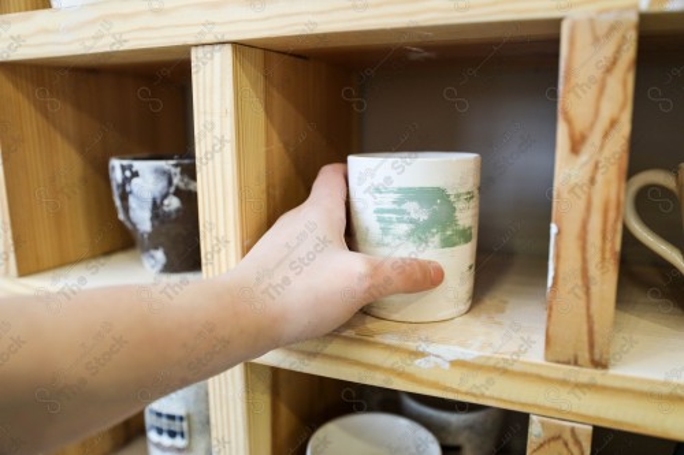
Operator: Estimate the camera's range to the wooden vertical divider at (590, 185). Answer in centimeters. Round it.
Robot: 40 centimeters
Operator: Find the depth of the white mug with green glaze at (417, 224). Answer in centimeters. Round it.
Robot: 46 centimeters
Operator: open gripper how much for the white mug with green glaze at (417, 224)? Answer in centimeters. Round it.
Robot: 8 centimeters
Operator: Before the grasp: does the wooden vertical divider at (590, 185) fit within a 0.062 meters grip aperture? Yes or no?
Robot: yes
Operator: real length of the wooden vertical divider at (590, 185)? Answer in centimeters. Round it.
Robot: 18 centimeters
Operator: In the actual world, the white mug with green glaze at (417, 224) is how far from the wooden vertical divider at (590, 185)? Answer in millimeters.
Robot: 106 millimeters
